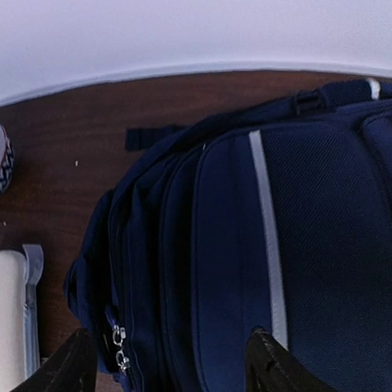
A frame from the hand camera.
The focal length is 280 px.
The z-distance from the camera to the bag at x=267, y=245 is 181 millimetres.
With the gripper as reference, the bag at x=267, y=245 sits to the right.
